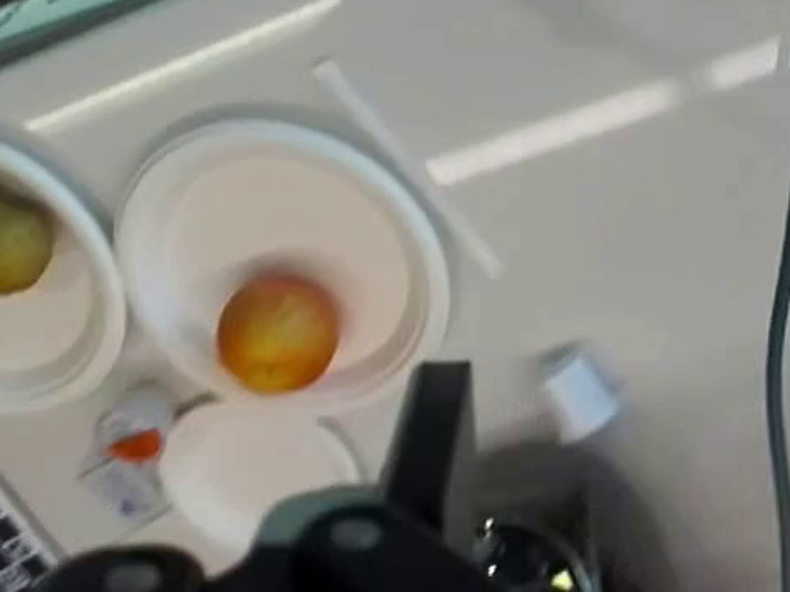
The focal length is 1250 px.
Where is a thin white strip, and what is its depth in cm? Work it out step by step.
Position in the image: (329, 70)
Opposite edges: (319, 61), (498, 276)
Size in pixels = √((498 - 319)² + (276 - 61)²) = 280 px
Actual size ≈ 17.8 cm
Distance = focal length · actual size / size in pixels = 1250 · 17.8 / 280 = 79.5 cm
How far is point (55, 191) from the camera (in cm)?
80.0
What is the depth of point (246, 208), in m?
0.818
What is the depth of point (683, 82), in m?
0.743
